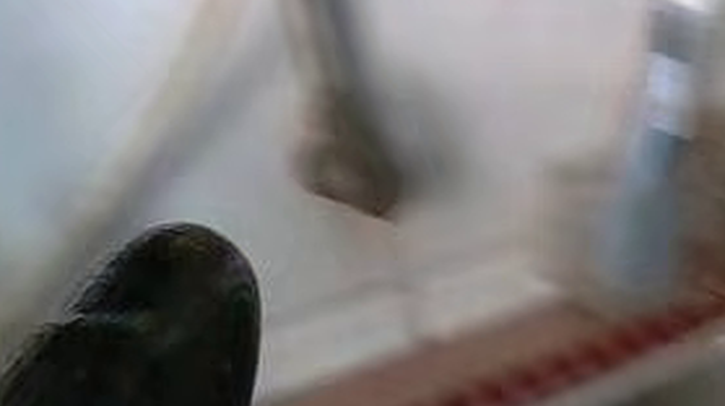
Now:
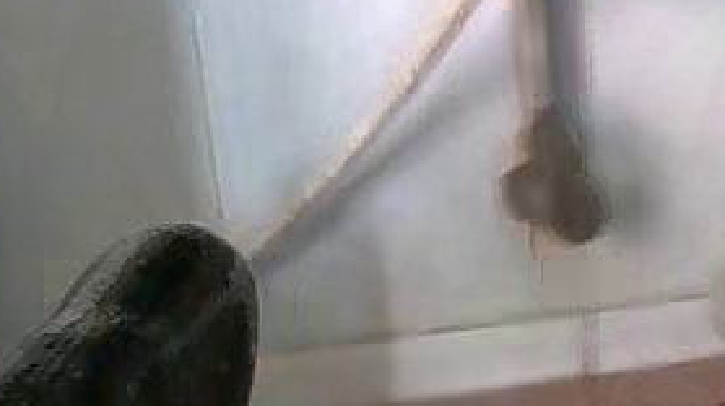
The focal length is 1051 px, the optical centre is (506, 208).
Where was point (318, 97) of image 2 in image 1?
[75, 105]
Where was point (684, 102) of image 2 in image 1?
[470, 52]
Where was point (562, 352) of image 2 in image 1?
[387, 325]
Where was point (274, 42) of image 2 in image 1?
[12, 52]
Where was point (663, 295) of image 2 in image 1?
[480, 250]
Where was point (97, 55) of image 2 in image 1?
out of view
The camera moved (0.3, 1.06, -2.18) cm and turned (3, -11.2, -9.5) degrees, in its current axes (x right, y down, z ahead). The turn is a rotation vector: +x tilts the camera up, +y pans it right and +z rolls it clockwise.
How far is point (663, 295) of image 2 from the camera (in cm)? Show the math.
In image 1: (480, 250)
Lens distortion: small
With the camera's turn undone = (480, 250) rotated by (-3, 11.2, 9.5) degrees = (675, 318)
Parallax in y = 318 − 295 = 23 px
Pixels from centre = 318 − 208 = 110 px
Depth = (focal length × move down − pixels from centre × move ahead) ÷ parallax = (1051 × 1.06 − 110 × (-2.18)) ÷ 23 = (1114.06 − (-239.8)) ÷ 23 = 1353.86 ÷ 23 = 58.9 cm
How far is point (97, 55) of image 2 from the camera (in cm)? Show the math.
In image 1: out of view, so can't triangulate
Depth ≈ 48.9 cm
